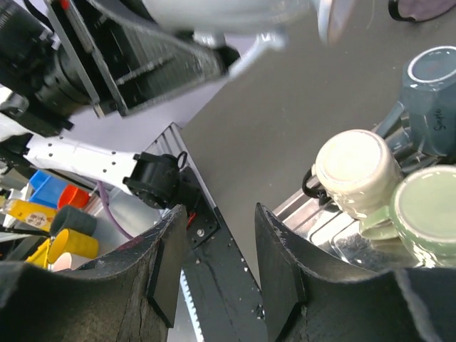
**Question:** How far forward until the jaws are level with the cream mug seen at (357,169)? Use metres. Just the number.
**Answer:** 0.119

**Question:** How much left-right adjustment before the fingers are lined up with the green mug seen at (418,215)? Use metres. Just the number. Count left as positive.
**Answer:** -0.174

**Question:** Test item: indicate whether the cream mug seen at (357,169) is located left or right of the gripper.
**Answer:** right

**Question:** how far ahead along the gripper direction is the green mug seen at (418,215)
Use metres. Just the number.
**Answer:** 0.048

